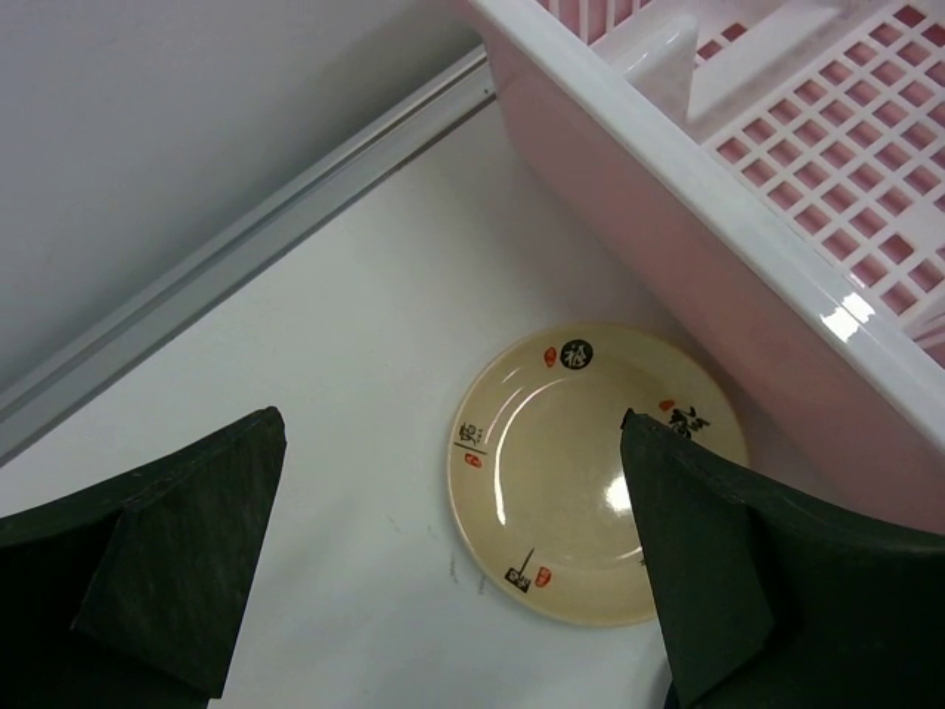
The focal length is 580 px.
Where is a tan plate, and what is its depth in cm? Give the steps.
Pixel: (539, 498)
Edges: (507, 591), (660, 340)
Size in pixels = √((660 − 507)² + (591 − 340)²) = 294 px
Physical size ≈ 14.9 cm
Distance from the camera = focal length × physical size ÷ size in pixels = 580 × 14.9 ÷ 294 = 29.4 cm
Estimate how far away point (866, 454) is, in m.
0.21
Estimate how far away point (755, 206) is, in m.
0.18
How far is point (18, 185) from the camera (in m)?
0.29
